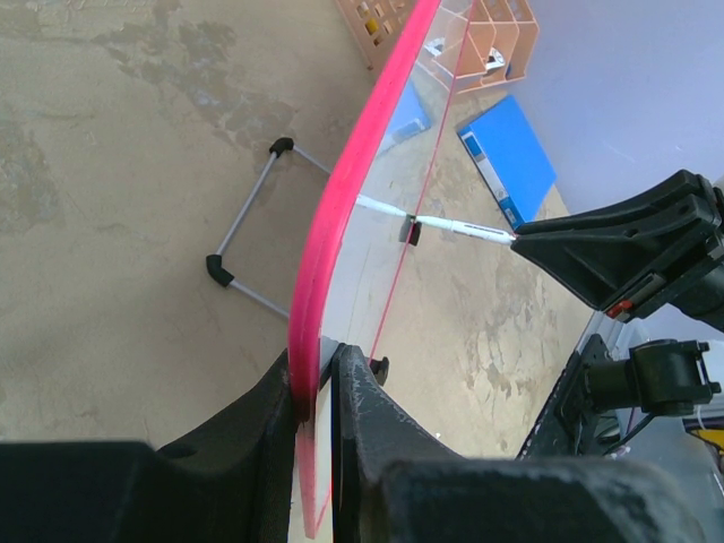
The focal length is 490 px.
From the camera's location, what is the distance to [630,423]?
0.699 meters

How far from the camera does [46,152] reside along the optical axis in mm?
302

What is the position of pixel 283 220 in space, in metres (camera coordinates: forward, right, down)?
(0.415, -0.067, -0.044)

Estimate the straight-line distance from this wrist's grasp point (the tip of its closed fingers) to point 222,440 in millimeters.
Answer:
69

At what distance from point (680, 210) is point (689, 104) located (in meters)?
0.519

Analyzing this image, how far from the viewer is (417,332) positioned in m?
0.488

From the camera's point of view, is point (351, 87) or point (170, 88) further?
point (351, 87)

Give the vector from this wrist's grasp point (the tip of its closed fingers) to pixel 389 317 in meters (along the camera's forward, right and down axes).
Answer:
(0.318, 0.038, 0.017)

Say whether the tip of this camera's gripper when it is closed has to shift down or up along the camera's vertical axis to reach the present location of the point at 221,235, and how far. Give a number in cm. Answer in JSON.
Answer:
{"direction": "up", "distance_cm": 5.4}

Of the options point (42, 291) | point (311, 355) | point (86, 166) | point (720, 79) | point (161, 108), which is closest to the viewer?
point (311, 355)

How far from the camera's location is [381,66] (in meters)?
0.553

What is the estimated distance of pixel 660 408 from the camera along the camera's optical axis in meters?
0.584

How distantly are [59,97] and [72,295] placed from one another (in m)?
0.136

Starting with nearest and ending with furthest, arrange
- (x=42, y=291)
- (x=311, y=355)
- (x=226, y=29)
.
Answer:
(x=311, y=355) → (x=42, y=291) → (x=226, y=29)

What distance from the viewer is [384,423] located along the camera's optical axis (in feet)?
0.289

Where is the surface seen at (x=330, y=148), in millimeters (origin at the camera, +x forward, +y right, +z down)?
(481, -31, -121)

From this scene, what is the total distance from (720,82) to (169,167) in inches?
29.04

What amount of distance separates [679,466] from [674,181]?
70.4 cm

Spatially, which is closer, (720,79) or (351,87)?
(351,87)

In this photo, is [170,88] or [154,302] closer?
[154,302]

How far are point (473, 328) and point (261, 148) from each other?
0.999 ft

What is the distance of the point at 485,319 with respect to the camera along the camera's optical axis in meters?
0.576

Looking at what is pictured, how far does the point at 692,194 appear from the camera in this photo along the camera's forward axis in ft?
1.077

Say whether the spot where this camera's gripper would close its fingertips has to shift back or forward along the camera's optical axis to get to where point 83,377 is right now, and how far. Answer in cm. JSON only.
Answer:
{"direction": "forward", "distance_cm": 13.1}

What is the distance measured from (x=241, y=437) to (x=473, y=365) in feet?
1.575

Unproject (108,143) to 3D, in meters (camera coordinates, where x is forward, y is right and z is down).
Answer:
(0.330, -0.176, -0.089)

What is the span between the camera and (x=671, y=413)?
58.0 cm
